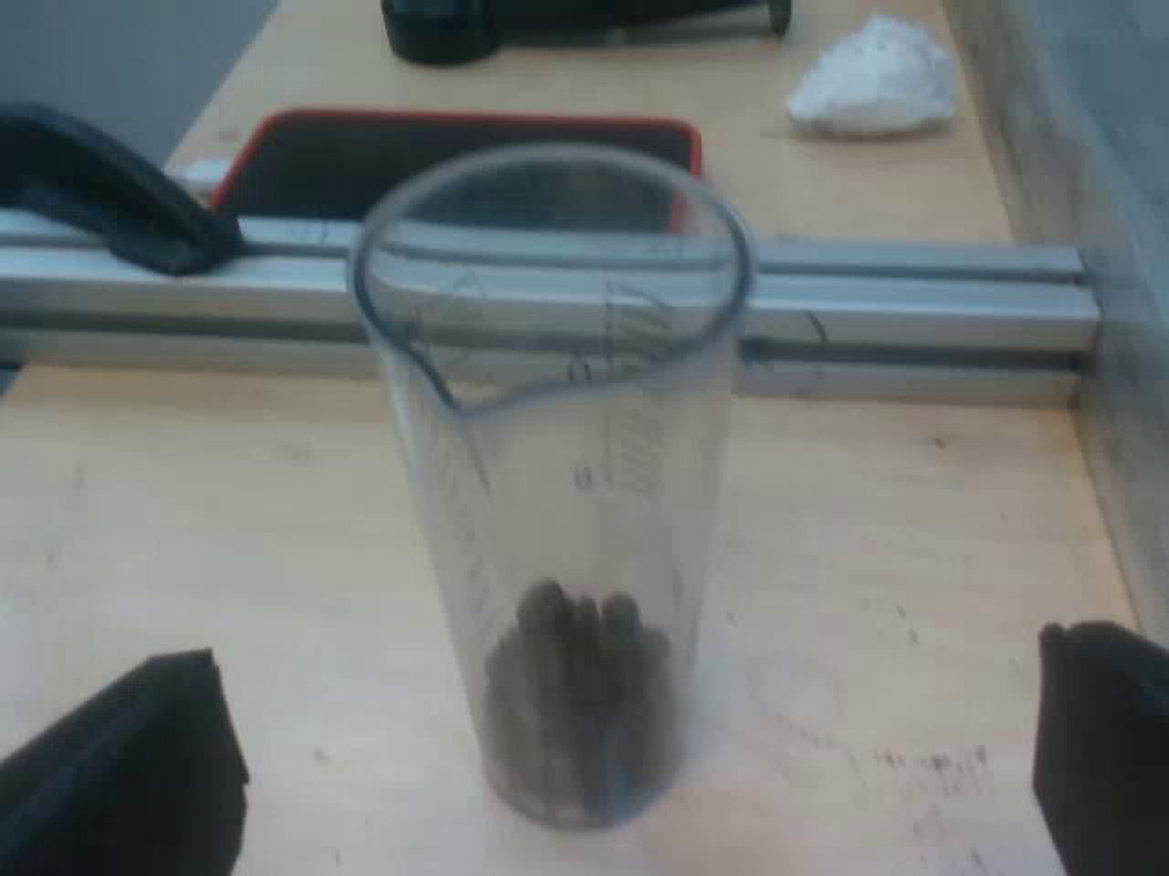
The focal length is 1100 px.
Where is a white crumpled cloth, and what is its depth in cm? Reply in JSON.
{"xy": [877, 83], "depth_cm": 36.4}
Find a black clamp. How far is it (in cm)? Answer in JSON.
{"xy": [92, 183], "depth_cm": 28.3}
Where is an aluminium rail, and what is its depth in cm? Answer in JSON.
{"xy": [914, 302], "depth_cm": 27.4}
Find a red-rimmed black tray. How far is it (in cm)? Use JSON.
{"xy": [347, 161], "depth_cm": 34.8}
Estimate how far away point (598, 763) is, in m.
0.196
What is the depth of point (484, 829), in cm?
20.7
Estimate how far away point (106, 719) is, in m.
0.100
